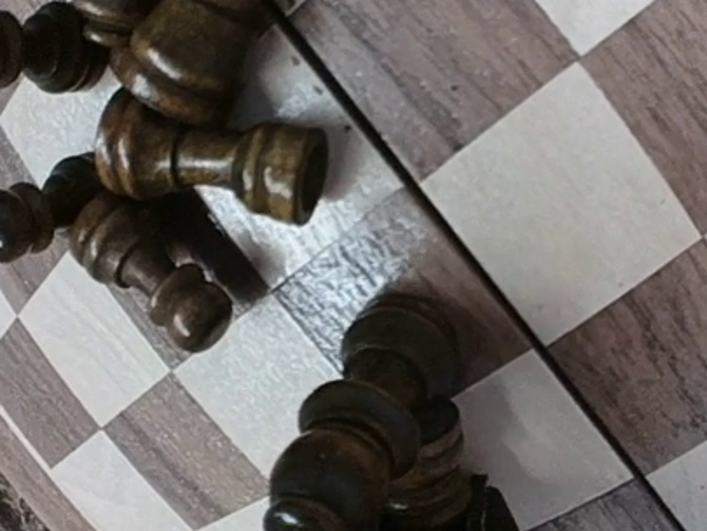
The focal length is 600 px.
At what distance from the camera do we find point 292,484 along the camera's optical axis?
59mm

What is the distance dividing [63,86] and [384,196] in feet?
0.185

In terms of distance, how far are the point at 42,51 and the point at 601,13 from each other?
8.2 centimetres

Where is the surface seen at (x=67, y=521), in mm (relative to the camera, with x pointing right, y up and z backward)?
(-78, -70, -141)

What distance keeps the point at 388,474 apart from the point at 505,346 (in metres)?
0.031

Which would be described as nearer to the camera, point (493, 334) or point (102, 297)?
point (493, 334)

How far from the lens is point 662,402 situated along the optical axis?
0.083 m

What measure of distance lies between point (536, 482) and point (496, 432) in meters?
0.012

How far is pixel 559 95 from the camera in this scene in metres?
0.074

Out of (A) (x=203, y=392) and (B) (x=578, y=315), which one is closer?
(B) (x=578, y=315)

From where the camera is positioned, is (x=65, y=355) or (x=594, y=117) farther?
(x=65, y=355)

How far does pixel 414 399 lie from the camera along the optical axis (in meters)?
0.080

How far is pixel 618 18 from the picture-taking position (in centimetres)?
6.8

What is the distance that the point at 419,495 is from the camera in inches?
3.22

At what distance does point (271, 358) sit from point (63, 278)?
4.7 cm

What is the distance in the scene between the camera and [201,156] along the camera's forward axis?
0.255 ft

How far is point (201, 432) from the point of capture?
0.112 metres

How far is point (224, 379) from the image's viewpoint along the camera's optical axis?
105 millimetres

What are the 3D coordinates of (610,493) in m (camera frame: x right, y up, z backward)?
(0.042, -0.040, -0.090)

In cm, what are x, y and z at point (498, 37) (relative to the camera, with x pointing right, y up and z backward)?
(1.9, 3.0, -7.4)
